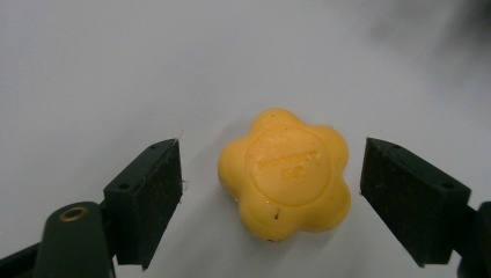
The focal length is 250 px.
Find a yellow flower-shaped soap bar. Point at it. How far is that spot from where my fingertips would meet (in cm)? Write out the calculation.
Where the fingertips would meet: at (267, 155), depth: about 11.4 cm
Yellow flower-shaped soap bar: at (281, 165), depth: about 11.1 cm
Ahead = object depth - fingertip depth = 11.1 - 11.4 = -0.3 cm
Right of the fingertips: about 0.6 cm
Down from the fingertips: about 0.4 cm
Straight-line distance = sqrt(ahead^2 + right^2 + down^2) = sqrt((-0.3)^2 + 0.6^2 + 0.4^2) = 0.8 cm
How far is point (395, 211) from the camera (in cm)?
8.0
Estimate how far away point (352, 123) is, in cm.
16.1
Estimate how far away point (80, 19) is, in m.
0.20
